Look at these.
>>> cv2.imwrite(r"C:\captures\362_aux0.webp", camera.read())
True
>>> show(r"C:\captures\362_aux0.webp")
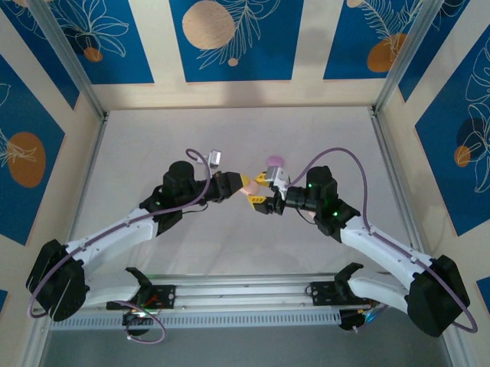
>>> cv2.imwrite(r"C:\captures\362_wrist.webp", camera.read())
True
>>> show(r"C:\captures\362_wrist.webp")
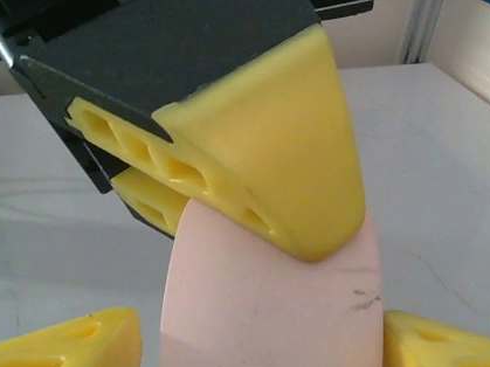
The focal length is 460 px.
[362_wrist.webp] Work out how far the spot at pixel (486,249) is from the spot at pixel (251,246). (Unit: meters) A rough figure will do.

0.44 meters

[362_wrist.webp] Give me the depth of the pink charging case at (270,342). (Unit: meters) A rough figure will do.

0.08 meters

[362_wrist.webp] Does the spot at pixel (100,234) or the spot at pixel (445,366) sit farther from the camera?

the spot at pixel (100,234)

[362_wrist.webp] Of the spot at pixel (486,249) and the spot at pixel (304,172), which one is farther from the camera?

the spot at pixel (486,249)

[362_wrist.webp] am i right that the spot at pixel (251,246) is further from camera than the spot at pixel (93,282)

no

